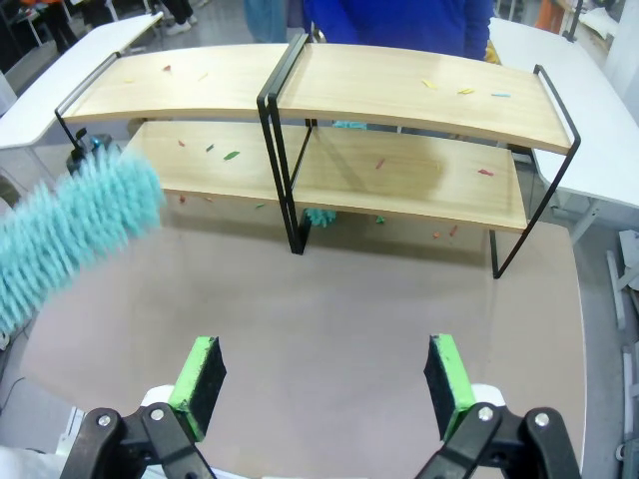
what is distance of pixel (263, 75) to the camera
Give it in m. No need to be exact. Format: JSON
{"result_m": 0.48}
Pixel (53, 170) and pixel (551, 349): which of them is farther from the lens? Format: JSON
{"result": "pixel (53, 170)"}
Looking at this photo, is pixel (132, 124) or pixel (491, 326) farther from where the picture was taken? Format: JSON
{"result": "pixel (132, 124)"}
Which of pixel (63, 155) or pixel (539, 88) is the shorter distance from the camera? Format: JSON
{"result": "pixel (539, 88)"}
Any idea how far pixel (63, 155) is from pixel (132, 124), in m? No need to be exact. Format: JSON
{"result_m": 0.77}
